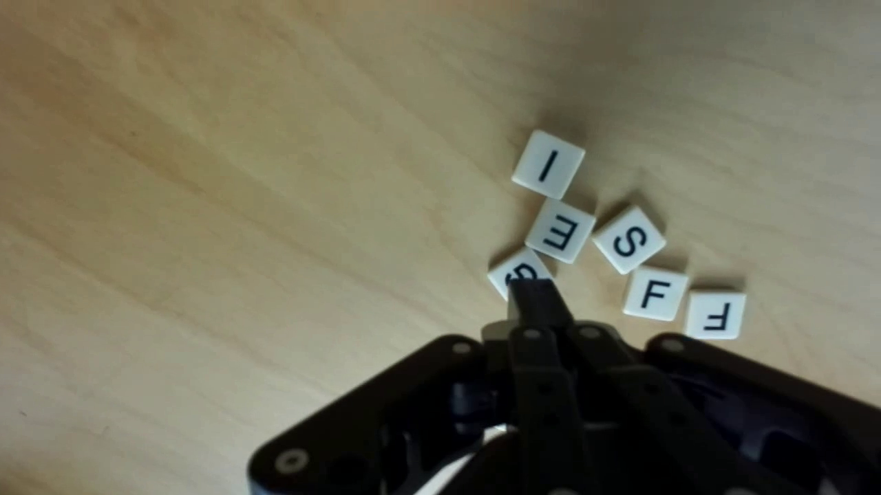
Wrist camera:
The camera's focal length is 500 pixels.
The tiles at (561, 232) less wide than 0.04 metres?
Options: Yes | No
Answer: Yes
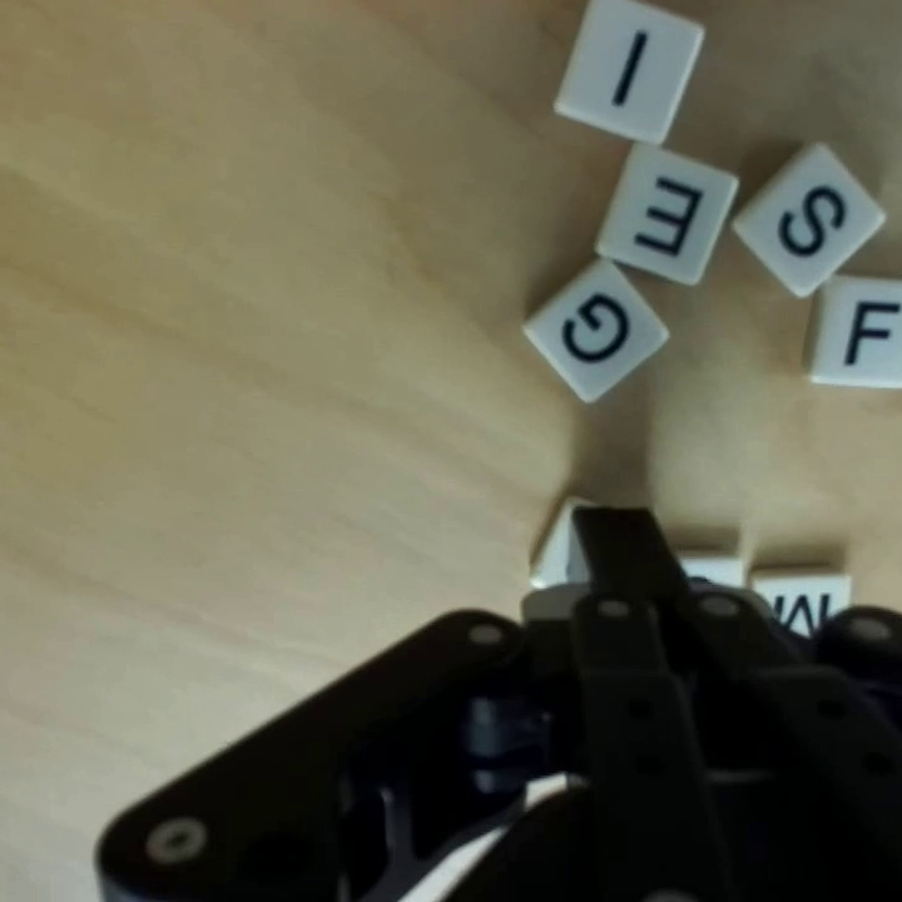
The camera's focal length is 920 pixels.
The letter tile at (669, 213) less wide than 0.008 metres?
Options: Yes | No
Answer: No
